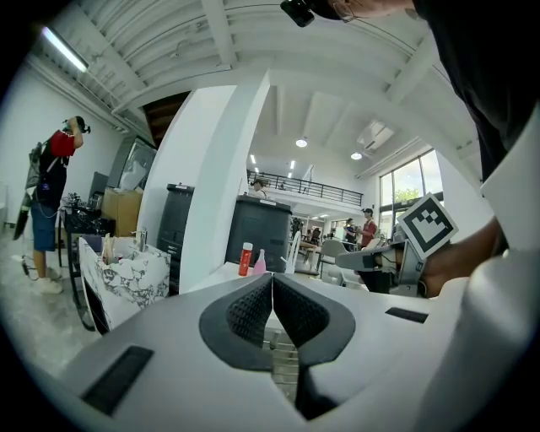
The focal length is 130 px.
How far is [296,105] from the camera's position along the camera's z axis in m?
4.585

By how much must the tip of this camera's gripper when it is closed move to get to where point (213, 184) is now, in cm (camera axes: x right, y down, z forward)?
(-35.3, -24.1, 62.8)

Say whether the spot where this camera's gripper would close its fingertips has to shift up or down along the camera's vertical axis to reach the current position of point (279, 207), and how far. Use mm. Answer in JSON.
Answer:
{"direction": "up", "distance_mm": 115}

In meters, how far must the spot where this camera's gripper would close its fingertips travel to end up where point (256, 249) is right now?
0.942

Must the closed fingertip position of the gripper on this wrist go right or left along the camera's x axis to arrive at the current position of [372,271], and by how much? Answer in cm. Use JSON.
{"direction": "right", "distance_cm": 15.4}

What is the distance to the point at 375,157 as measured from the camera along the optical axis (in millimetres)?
4941

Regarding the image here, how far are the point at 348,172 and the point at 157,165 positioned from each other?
8.064 metres

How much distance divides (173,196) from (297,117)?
6.517 metres

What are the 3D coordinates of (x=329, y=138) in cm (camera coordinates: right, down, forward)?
(308.9, -395.4, 571.6)

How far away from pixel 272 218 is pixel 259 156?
21.447ft

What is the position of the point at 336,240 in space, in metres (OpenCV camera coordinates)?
(1.046, 0.414, 1.865)

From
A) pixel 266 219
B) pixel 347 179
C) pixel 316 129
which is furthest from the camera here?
pixel 347 179

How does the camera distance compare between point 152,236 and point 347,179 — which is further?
point 347,179

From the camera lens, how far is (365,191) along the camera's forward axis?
613.5 centimetres

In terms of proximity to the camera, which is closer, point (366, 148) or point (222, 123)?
point (222, 123)

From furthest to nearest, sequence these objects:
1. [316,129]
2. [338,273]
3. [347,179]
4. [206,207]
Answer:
[347,179] → [316,129] → [338,273] → [206,207]

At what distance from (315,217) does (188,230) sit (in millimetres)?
6959

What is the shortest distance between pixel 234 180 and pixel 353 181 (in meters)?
7.628

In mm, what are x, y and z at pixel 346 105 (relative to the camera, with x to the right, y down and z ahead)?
(3032, -4368, 3680)

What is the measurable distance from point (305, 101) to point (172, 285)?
6949 mm

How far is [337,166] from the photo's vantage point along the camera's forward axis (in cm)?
645.4

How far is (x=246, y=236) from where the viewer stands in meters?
1.009

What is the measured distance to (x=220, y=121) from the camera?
783 mm

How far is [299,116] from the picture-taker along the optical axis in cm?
510.0

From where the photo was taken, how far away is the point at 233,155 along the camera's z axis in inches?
29.64

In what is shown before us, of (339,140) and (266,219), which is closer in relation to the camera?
(266,219)

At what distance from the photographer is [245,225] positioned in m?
1.014
